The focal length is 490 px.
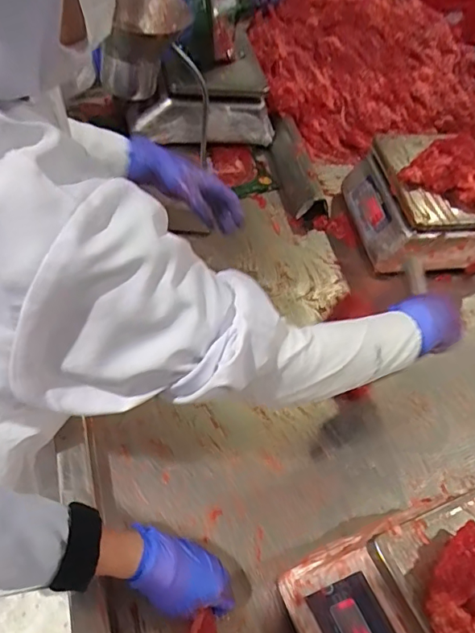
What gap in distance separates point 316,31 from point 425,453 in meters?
0.935

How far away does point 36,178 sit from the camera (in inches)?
12.67

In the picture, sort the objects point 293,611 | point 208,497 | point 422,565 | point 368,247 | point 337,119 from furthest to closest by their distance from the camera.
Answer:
point 337,119 > point 368,247 > point 208,497 > point 293,611 > point 422,565

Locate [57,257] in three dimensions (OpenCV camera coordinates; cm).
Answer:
(-11.9, -3.4, 32.5)

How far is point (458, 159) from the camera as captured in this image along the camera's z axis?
877 millimetres

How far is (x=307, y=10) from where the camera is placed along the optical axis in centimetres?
128.8

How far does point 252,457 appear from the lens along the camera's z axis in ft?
2.056

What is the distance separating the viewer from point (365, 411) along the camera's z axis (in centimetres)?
71.7

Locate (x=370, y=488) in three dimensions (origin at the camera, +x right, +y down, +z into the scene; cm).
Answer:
(17.8, 23.7, 64.0)

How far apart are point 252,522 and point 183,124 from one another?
2.405ft

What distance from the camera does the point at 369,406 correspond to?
2.367 feet

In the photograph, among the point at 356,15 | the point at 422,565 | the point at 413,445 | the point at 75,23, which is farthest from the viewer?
the point at 356,15

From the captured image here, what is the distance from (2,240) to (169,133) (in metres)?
0.730

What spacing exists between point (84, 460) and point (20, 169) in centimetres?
34.0

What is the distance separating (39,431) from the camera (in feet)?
1.623

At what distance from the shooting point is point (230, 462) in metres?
0.616

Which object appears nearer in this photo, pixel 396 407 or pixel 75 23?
pixel 75 23

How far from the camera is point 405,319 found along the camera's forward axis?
553 mm

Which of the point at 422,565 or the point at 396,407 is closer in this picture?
the point at 422,565

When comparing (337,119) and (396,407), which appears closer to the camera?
(396,407)

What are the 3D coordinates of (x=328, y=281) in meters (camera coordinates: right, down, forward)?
(0.150, -0.045, 0.872)

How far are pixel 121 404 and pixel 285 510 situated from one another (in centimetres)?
28.8

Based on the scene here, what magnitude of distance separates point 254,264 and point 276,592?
1.743ft
